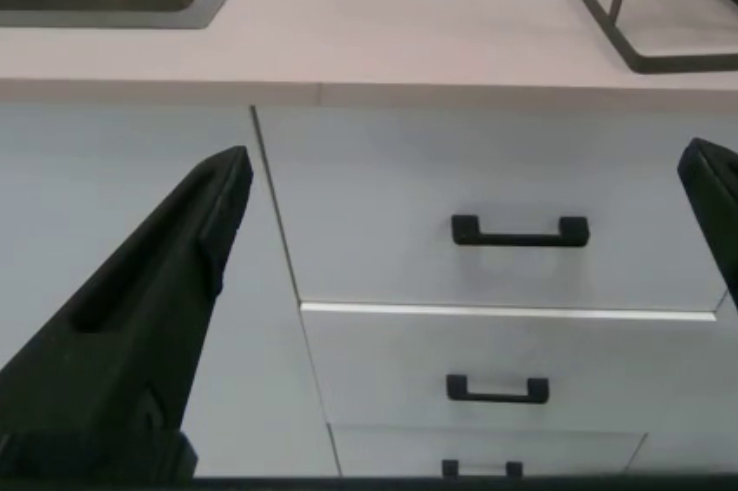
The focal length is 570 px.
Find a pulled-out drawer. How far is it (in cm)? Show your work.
Position in the image: (386, 451)
Edge pixels: (337, 451), (634, 451)
Span in pixels = 634 - 337 = 297 px
Actual span ~ 36.2 cm
Distance from the camera = focal length * actual span / span in pixels = 570 * 36.2 / 297 = 69.5 cm
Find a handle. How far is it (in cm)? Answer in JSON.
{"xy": [572, 238], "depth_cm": 41.6}
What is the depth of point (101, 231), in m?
0.442
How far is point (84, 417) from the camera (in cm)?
6.5
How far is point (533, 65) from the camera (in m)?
0.355
